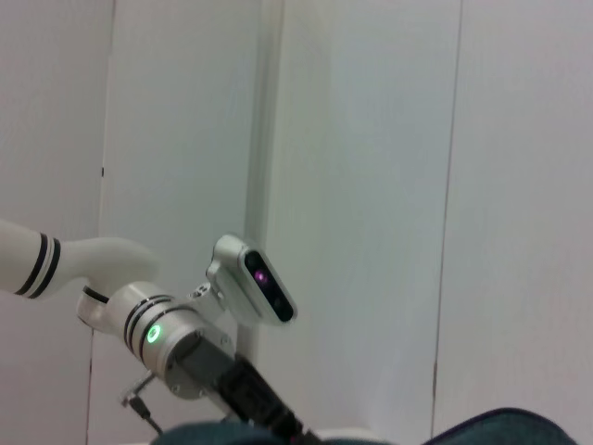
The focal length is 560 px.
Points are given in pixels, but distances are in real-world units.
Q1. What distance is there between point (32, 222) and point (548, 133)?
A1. 129.1 cm

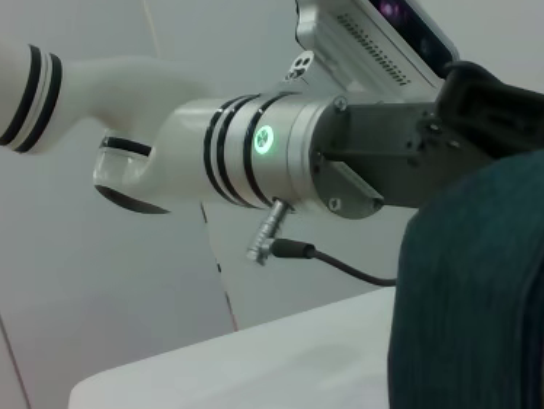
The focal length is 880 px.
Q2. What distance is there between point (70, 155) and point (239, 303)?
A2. 38.3 cm

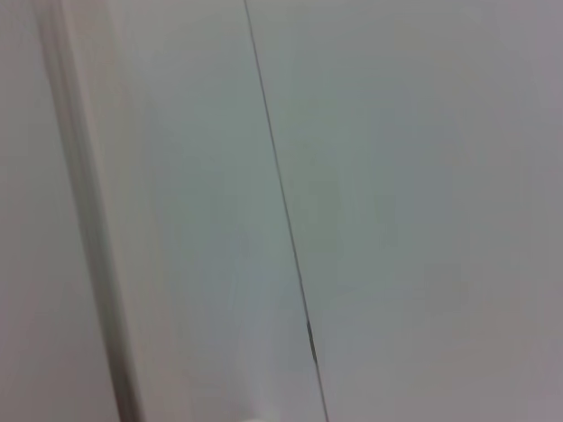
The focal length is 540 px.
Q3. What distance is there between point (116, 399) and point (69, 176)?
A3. 54.7 cm

